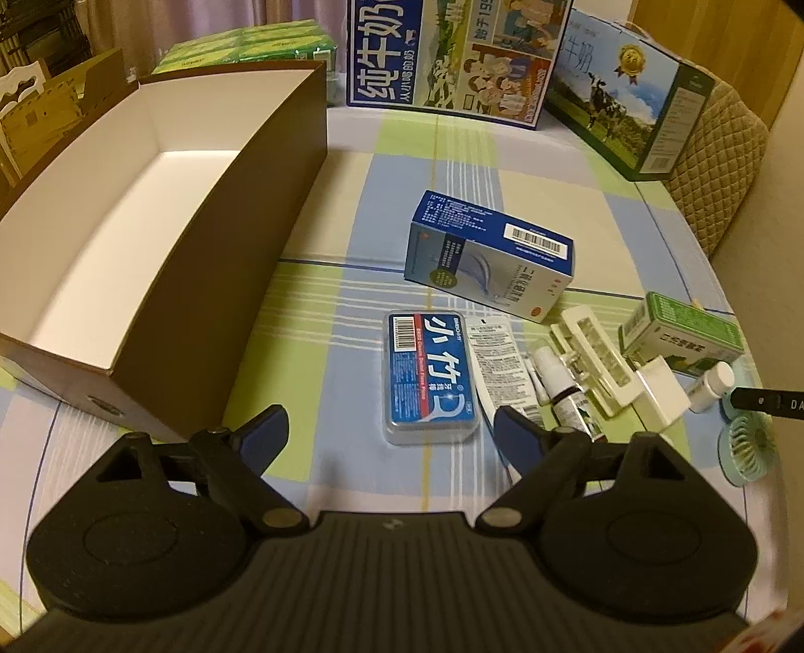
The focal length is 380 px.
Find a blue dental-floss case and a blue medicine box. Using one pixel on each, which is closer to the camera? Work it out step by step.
Blue dental-floss case: pixel (429, 376), depth ≈ 21.3 cm
Blue medicine box: pixel (490, 261), depth ≈ 25.9 cm
Compare the depths: 21.3 < 25.9
Answer: blue dental-floss case
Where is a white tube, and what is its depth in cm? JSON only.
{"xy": [497, 361], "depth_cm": 25.0}
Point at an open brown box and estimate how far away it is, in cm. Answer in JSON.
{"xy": [151, 225], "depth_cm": 31.9}
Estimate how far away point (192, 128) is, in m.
0.374
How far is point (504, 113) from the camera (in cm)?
46.4
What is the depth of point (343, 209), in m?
0.350
